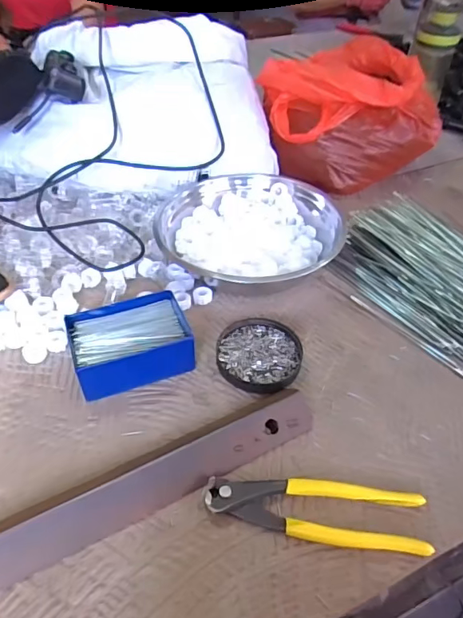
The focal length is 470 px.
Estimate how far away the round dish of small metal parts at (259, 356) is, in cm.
47.9
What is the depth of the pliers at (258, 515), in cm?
35.7
